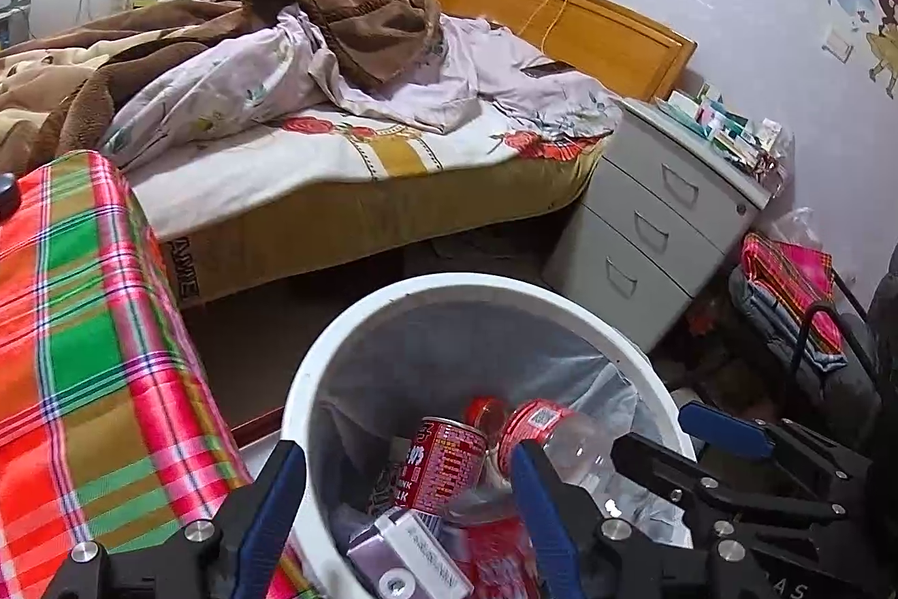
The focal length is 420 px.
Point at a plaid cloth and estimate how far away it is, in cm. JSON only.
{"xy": [137, 452], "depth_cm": 15.3}
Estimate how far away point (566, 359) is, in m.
0.281
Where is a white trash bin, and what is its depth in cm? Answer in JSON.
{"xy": [425, 345], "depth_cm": 27.3}
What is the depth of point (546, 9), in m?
1.067
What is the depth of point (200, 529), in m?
0.072
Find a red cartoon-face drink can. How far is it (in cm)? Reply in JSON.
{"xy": [444, 462], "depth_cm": 24.9}
